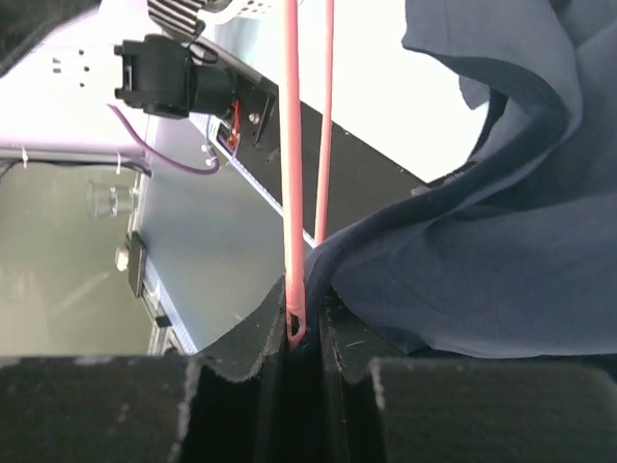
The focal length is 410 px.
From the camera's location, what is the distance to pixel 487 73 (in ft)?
0.772

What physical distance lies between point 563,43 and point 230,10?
304 millimetres

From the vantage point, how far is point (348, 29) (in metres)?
0.392

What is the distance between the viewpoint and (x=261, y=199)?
0.525 m

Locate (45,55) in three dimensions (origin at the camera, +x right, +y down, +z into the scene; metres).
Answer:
(-0.280, -0.187, 0.425)

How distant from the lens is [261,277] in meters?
0.536

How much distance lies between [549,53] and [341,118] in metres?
0.216

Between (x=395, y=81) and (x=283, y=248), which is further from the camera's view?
(x=283, y=248)

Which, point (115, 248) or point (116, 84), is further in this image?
point (115, 248)

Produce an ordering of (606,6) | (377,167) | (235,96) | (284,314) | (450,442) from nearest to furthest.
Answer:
(450,442), (284,314), (606,6), (377,167), (235,96)

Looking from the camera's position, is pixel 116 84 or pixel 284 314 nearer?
pixel 284 314

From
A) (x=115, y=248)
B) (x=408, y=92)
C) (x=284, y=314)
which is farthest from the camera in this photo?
(x=115, y=248)

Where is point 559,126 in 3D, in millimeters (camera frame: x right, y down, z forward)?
(140, -59, 224)

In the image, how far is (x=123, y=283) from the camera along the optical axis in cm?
103.3

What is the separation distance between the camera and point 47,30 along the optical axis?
0.123m

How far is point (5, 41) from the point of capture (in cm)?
13.1

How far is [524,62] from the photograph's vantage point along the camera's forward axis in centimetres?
21.7

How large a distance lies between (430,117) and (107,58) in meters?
0.353

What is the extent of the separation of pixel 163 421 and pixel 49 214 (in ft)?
3.094

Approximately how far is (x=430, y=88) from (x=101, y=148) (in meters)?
0.706

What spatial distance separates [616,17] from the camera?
0.223m

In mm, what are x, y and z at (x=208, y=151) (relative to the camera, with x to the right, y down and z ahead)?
(-154, -124, 626)

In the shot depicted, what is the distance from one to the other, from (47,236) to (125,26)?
454mm
